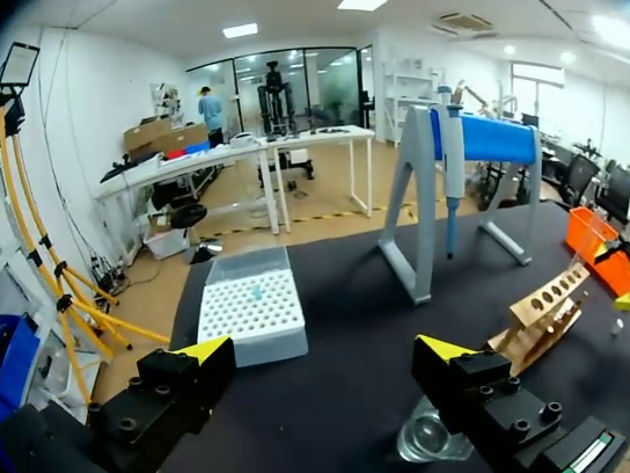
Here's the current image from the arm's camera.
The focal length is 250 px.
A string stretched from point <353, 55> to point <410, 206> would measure 4.67 metres.
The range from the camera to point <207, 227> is 2.28 metres.
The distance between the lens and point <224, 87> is 4.65 metres.
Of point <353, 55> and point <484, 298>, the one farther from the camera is point <353, 55>.
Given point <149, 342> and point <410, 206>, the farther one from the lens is point <410, 206>.
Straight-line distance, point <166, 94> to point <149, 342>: 4.14 metres.
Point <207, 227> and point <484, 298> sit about 2.38 metres from each other.
